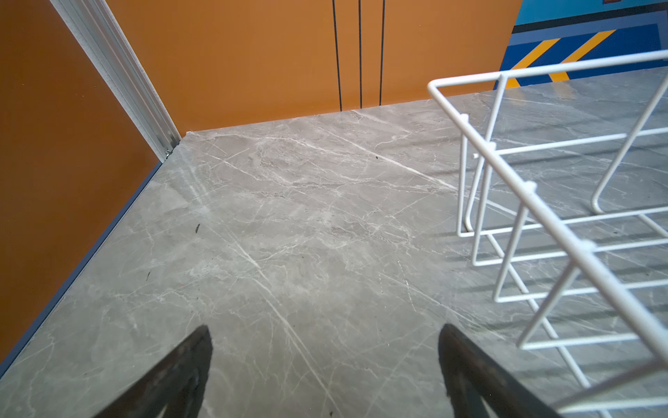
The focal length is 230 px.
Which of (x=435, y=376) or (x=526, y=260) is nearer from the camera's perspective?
(x=435, y=376)

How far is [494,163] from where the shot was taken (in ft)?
0.298

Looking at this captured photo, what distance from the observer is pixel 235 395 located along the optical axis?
0.151 meters

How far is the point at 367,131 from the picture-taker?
0.355 metres

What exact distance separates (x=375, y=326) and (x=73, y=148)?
1.326 ft

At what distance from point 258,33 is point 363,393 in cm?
43.2

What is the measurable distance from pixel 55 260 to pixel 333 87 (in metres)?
0.432

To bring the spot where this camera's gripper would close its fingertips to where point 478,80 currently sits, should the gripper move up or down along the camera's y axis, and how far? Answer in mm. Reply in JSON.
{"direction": "up", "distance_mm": 124}

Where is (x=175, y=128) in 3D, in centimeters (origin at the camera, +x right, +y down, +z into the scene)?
(-28.8, -13.6, 44.8)

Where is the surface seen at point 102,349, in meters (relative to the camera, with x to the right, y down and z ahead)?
(-0.173, 0.105, 0.181)

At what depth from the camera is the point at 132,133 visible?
15.22 inches

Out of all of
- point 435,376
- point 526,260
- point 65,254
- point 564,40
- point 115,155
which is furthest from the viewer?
point 564,40

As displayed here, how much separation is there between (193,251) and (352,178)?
0.187 meters

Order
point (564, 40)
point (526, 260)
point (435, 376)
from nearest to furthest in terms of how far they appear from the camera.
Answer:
point (435, 376) → point (526, 260) → point (564, 40)

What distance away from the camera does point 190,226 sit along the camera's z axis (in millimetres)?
261

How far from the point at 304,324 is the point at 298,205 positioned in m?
0.122

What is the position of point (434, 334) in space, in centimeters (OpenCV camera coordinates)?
(7.4, 8.2, 16.0)

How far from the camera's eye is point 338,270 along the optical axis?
20.2 cm

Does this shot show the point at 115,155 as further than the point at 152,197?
Yes

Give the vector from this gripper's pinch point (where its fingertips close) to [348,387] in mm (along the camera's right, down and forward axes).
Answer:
(15, 55, 52)

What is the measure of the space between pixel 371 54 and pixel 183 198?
35.1 cm

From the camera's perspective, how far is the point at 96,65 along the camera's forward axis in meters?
0.335

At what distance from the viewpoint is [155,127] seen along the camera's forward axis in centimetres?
41.9

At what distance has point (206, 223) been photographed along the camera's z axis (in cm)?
26.2

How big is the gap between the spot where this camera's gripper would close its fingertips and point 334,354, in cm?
7.9

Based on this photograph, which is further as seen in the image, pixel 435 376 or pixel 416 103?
pixel 416 103

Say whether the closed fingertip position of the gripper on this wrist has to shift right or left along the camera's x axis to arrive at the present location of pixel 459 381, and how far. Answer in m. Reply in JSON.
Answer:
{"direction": "right", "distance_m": 0.049}
